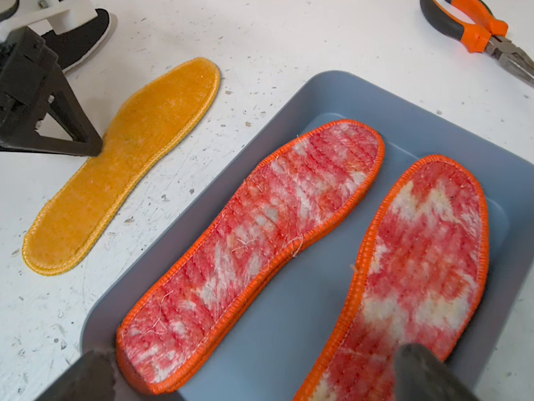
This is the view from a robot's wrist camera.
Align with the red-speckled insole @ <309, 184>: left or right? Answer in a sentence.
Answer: To line up with the red-speckled insole @ <309, 184>, the gripper must shift right.
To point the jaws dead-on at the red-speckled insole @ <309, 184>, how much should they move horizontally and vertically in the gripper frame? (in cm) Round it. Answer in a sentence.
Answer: The sideways and vertical offset from the gripper's axis to the red-speckled insole @ <309, 184> is 5 cm to the right and 3 cm down.
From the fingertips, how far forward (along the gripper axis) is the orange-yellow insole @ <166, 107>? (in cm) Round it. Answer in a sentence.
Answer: Depth-wise, along the approach, the orange-yellow insole @ <166, 107> lies in front of the fingers by 27 cm.
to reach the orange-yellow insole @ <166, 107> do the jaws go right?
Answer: no
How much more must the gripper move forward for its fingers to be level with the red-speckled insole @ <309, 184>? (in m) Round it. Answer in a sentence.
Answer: To be level with the red-speckled insole @ <309, 184>, the gripper must still advance 0.17 m.
